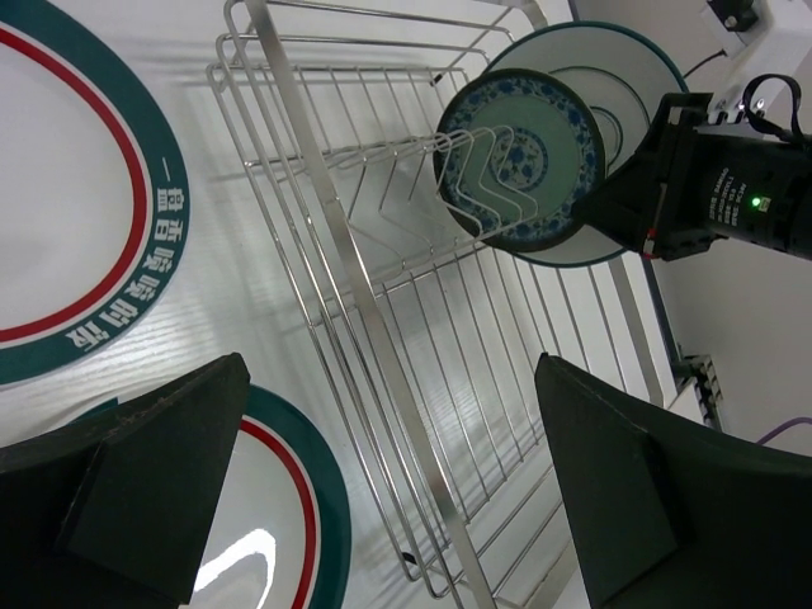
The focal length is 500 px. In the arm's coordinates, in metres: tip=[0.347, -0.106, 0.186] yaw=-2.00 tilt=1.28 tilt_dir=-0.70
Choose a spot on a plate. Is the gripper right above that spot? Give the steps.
Plate: pixel (94, 203)
Going straight down, the gripper lands at: (184, 410)
Error right in the image ≈ -0.063 m
Error up in the image ≈ 0.103 m
Image right, in the arm's axes = (cos(yaw), sin(yaw)) = (cos(-2.00), sin(-2.00)) = (-0.416, -0.909)
Image up, in the arm's axes = (-sin(yaw), cos(yaw)) = (0.909, -0.416)
Move = error right × image right + error up × image up = -0.063 × (-0.416, -0.909) + 0.103 × (0.909, -0.416) = (0.120, 0.014) m
Goal = tip + move = (0.347, -0.106) + (0.120, 0.014) = (0.467, -0.092) m
Length of the move = √(0.120² + 0.014²) = 0.121 m
Lined up (within 0.02 m)? 0.121 ≥ 0.02, so no
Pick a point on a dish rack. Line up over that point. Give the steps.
Dish rack: pixel (433, 326)
Going straight down, the gripper lands at: (184, 410)
Error right in the image ≈ 0.200 m
Error up in the image ≈ 0.084 m
Image right, in the arm's axes = (cos(yaw), sin(yaw)) = (cos(-2.00), sin(-2.00)) = (-0.416, -0.909)
Image up, in the arm's axes = (-sin(yaw), cos(yaw)) = (0.909, -0.416)
Move = error right × image right + error up × image up = 0.200 × (-0.416, -0.909) + 0.084 × (0.909, -0.416) = (-0.007, -0.217) m
Goal = tip + move = (0.347, -0.106) + (-0.007, -0.217) = (0.340, -0.323) m
Length of the move = √((-0.007)² + (-0.217)²) = 0.217 m
Lined up to begin with (within 0.02 m)? 0.217 ≥ 0.02, so no
